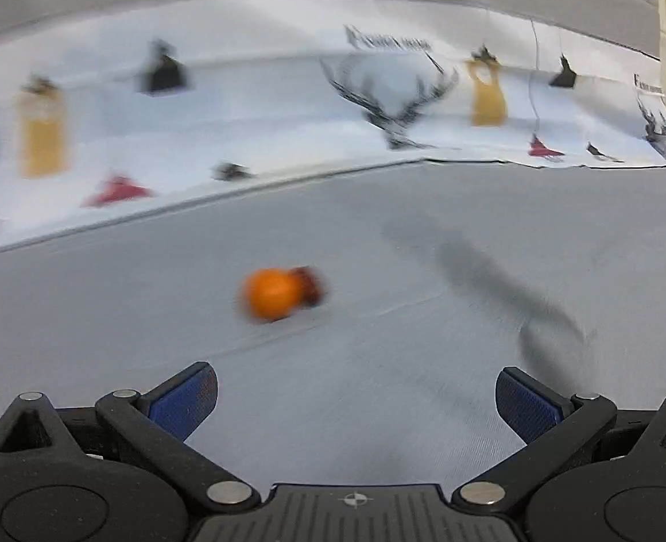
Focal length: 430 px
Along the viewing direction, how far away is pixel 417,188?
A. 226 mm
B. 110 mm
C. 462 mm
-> C.
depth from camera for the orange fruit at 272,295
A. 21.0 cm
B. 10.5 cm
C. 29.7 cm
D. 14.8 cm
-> C.
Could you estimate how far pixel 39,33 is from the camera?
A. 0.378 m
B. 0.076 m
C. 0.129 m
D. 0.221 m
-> A.
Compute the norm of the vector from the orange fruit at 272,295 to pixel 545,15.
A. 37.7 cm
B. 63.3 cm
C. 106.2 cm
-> B.
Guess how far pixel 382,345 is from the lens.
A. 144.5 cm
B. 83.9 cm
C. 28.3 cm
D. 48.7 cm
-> C.
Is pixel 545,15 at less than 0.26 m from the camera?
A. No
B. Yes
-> A.
